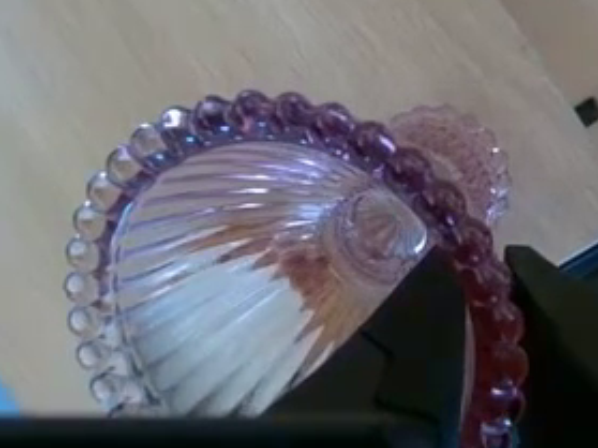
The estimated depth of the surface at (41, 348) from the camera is 23.7 cm.
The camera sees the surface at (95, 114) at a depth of 20.2 cm.
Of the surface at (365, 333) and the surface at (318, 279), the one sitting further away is the surface at (318, 279).
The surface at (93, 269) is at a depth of 12.2 cm.
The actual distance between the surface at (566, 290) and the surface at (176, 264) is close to 6.7 cm.
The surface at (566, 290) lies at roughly 8.3 cm from the camera.
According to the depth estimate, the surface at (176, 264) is 12.4 cm from the camera.
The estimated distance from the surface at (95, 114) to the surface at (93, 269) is 9.2 cm.
